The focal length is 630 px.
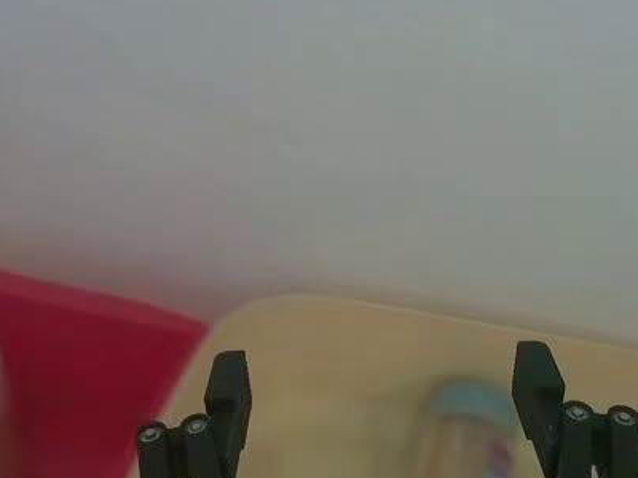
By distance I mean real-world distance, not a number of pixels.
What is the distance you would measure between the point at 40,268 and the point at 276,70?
0.207 metres

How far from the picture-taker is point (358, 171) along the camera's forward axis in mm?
280

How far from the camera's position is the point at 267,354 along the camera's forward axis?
0.331 m

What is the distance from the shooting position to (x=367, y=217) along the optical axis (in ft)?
0.960

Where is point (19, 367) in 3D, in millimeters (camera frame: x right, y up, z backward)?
(-157, -68, -337)

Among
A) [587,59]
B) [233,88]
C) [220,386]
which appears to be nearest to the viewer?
[220,386]

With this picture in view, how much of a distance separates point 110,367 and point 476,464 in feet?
0.640

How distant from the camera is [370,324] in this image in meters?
0.312

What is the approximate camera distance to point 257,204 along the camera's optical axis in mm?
306

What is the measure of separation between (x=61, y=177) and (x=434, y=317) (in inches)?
8.09

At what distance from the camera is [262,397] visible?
1.128 ft

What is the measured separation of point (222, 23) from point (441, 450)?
23.6 centimetres

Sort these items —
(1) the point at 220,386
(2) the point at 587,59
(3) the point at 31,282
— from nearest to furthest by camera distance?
(1) the point at 220,386 → (2) the point at 587,59 → (3) the point at 31,282

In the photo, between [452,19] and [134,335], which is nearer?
[452,19]

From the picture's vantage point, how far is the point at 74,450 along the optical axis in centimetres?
32.0

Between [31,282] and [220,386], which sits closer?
[220,386]

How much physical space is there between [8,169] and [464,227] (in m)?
0.240

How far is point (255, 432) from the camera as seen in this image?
0.338 metres

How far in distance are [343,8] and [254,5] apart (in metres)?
0.035

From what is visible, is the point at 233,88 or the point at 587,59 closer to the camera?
the point at 587,59

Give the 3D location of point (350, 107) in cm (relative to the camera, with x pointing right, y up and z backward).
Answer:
(1.3, 5.5, -26.4)

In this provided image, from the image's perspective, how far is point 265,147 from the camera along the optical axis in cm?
28.4

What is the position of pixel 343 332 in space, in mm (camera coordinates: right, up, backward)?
(13, -48, -321)
